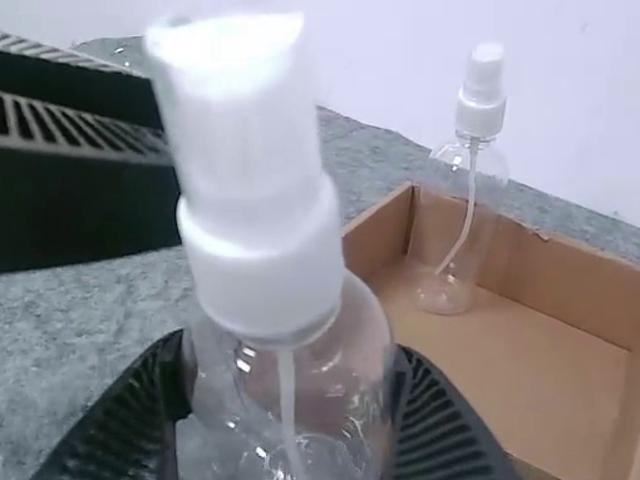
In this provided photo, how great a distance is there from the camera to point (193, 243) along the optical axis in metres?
0.090

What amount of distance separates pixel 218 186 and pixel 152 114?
0.080 m

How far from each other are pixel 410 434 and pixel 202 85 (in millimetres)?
66

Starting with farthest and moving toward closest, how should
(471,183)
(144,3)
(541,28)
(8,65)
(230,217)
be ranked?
(144,3)
(541,28)
(471,183)
(8,65)
(230,217)

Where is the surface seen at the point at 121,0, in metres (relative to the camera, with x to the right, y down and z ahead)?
(-0.276, -0.333, 0.785)

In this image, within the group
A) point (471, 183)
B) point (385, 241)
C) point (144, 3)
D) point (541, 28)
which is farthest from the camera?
point (144, 3)

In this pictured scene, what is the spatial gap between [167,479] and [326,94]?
597 millimetres

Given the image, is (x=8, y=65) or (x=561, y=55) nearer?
(x=8, y=65)

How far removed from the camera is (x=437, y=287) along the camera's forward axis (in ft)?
1.200

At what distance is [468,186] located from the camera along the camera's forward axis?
12.65 inches

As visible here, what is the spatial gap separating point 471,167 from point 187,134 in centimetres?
25.6

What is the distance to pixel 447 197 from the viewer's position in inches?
13.00

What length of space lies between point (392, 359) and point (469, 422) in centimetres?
2.4

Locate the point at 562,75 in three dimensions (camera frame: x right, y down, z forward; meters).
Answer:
(0.210, -0.142, 0.492)

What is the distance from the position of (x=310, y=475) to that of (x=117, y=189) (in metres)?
0.068

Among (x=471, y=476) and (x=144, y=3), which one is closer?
(x=471, y=476)

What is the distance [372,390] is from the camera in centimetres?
11.3

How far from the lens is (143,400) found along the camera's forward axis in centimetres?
10.3

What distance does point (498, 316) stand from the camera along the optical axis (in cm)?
37.1

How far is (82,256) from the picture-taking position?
10.1cm

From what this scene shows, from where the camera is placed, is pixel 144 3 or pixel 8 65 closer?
pixel 8 65

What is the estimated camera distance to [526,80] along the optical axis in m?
0.512

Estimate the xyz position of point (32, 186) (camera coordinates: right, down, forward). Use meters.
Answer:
(-0.047, -0.009, 0.093)
